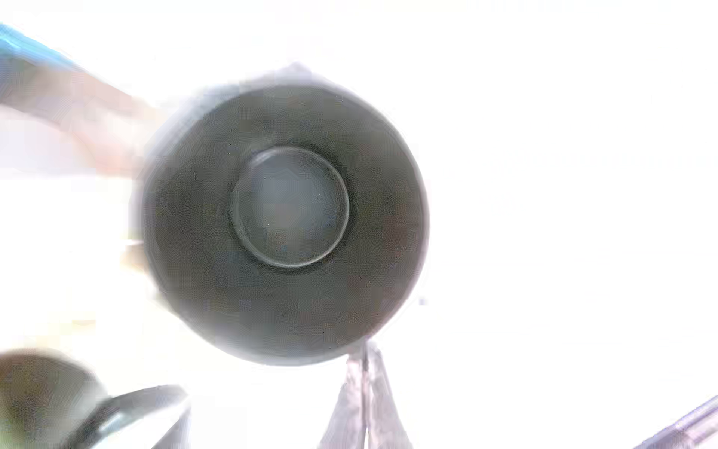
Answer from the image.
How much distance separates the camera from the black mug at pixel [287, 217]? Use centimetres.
16.1

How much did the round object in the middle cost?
Can't tell from the photo.

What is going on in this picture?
A dark, round, cup-like object is seen end-on above the tips of a gripper, against a very bright, washed-out background with other blurry items near the edges.

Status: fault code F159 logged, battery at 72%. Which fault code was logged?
The logged fault code is F159.

